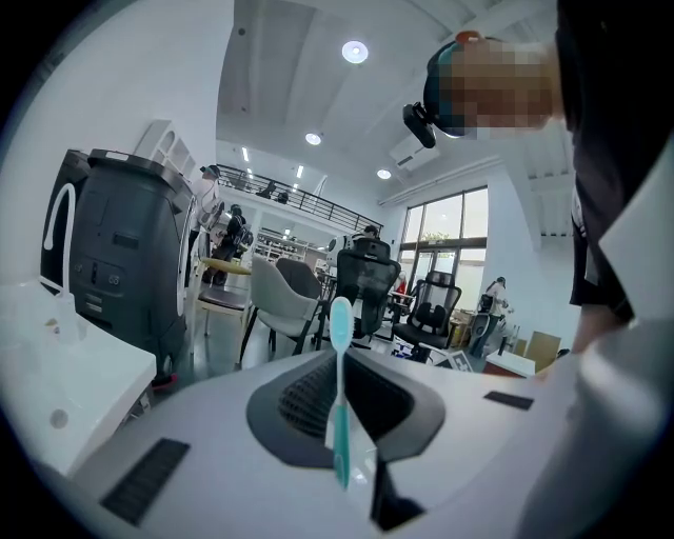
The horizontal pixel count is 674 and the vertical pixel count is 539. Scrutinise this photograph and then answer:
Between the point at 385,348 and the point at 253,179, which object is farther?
the point at 253,179

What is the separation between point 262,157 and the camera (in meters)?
4.765

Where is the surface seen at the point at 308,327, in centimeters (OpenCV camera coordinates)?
(-15.9, 31.4, 82.6)

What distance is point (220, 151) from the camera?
4.275 meters

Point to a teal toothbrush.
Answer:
(339,391)

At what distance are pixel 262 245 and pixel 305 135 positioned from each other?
3870mm

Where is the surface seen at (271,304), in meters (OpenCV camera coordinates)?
(-0.331, 0.174, 0.752)

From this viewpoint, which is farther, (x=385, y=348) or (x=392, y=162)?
(x=392, y=162)

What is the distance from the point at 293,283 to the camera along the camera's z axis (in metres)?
1.156

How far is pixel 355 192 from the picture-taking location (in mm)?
5897

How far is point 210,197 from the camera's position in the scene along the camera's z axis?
1214 mm

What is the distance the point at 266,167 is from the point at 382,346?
6562 millimetres

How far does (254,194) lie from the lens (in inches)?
186.13

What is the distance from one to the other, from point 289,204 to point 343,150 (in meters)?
2.729

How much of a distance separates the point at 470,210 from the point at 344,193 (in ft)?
14.218

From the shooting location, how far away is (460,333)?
2641 millimetres

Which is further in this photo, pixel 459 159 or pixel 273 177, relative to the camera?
pixel 273 177

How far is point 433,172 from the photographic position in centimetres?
419.7
